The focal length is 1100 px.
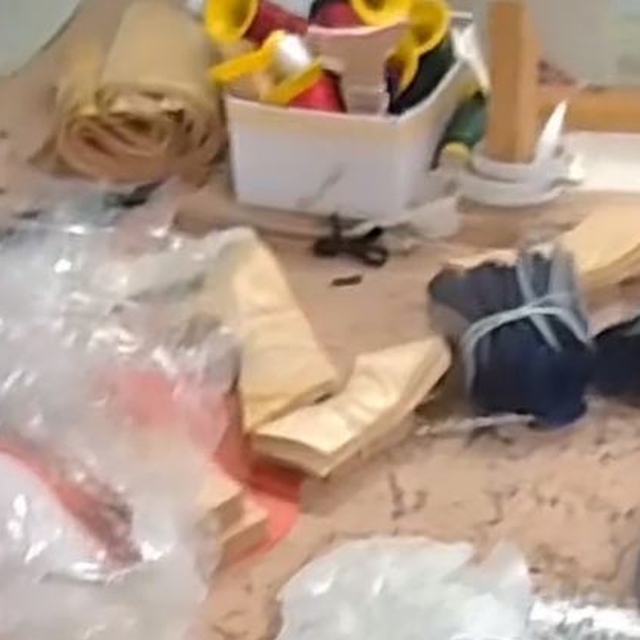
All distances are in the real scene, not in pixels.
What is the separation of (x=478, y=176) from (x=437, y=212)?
0.067 metres

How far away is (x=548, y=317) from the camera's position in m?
0.747

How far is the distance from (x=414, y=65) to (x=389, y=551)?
49.1 centimetres

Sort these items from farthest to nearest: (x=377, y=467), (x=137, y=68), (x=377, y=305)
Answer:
(x=137, y=68) → (x=377, y=305) → (x=377, y=467)

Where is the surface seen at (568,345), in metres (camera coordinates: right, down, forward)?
(0.169, 0.017, 0.740)

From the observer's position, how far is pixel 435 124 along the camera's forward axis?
98.5cm

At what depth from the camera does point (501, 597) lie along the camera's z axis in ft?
1.977

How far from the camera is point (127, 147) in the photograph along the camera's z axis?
39.58 inches

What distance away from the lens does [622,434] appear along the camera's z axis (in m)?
0.733

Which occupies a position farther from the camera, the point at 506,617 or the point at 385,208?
the point at 385,208

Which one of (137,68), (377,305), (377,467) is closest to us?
(377,467)

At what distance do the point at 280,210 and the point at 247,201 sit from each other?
3.0 centimetres

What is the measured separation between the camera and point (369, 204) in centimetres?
93.6

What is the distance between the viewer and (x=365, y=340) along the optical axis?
866mm

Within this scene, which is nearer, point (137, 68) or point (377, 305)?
point (377, 305)

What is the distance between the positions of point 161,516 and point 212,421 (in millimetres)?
65

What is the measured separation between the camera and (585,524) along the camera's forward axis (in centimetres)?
67.2

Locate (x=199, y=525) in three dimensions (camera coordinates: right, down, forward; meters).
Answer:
(-0.068, 0.116, 0.613)

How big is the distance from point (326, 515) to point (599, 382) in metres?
0.216

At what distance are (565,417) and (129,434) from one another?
1.011 ft

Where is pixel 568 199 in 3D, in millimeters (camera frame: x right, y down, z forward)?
(217, -104, 961)

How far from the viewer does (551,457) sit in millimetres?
722
